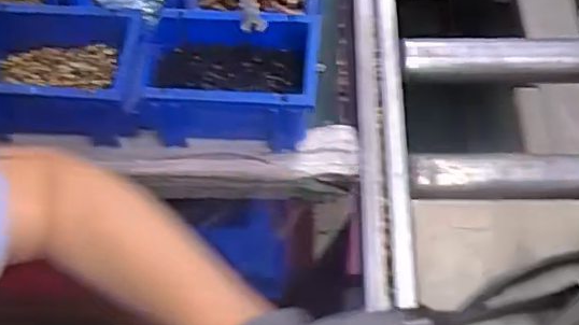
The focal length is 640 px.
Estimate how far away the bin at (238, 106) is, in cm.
55.7
